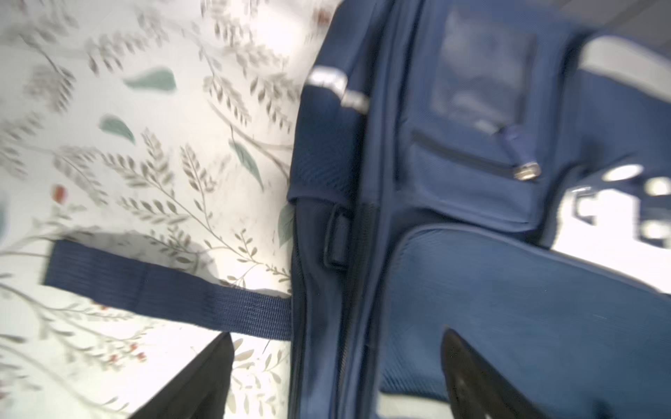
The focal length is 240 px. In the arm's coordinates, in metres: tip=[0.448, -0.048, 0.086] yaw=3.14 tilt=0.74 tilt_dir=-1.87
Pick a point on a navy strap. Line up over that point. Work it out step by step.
Navy strap: at (138, 287)
Where the gripper would land: (320, 324)
Offset right in the picture ≈ -0.096 m
Offset up in the picture ≈ 0.018 m
Picture right, in the arm's axes = (cos(yaw), sin(yaw)) = (cos(3.14), sin(3.14)) = (-1.000, 0.002)
Picture up, in the arm's axes = (-sin(yaw), cos(yaw)) = (-0.002, -1.000)
Move = offset right × picture right + offset up × picture up = -0.096 × (-1.000, 0.002) + 0.018 × (-0.002, -1.000) = (0.096, -0.018) m
Target = tip + move = (0.448, -0.048) + (0.096, -0.018) = (0.544, -0.066) m
Distance to move = √(0.096² + (-0.018)²) = 0.098 m
Lined up before moving (within 0.02 m)? 0.098 ≥ 0.02, so no
